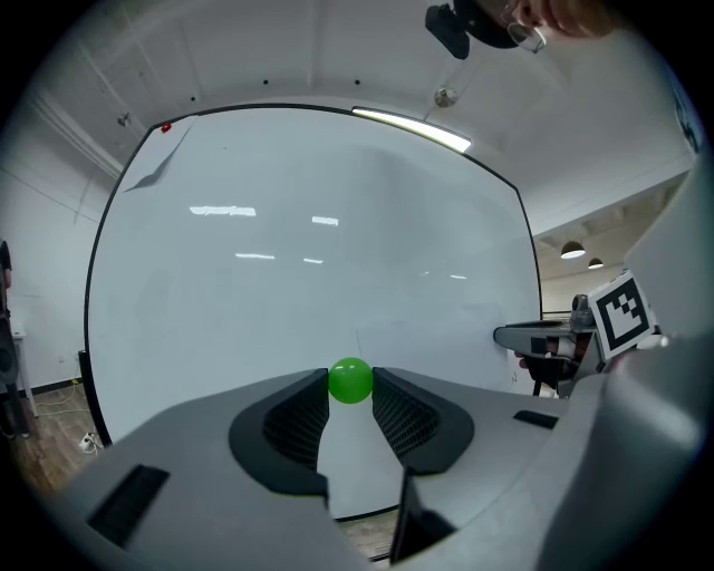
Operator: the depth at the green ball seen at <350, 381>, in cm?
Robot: About 10.5cm
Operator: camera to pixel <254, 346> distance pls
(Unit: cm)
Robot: About 18.8cm
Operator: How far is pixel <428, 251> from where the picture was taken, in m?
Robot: About 0.271m
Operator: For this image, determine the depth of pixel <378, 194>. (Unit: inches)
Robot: About 10.2in
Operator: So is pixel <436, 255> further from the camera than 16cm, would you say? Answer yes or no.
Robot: Yes
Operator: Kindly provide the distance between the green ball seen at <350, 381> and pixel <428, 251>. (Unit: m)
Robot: About 0.243m
